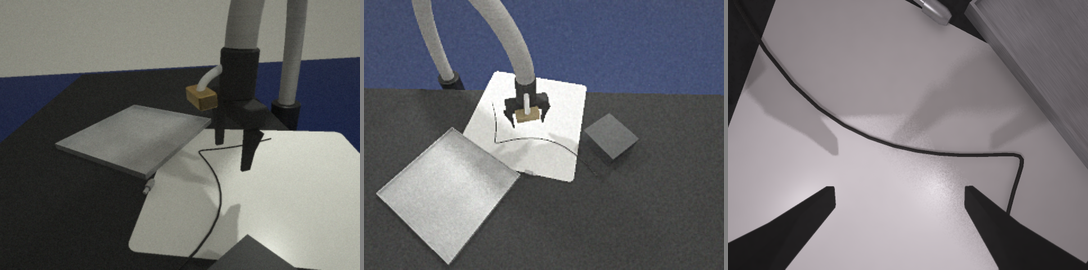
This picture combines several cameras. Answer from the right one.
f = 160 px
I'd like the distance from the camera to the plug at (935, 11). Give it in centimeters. It's roughly 14.2 cm from the lens.
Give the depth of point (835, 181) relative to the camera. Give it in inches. I'd estimate 6.8 in.
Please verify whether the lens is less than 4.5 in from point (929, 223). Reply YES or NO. NO
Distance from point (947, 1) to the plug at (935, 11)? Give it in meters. Close to 0.026 m.
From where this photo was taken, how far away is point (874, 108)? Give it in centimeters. Roughly 16.4 cm.
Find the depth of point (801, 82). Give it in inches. Its depth is about 6.4 in.
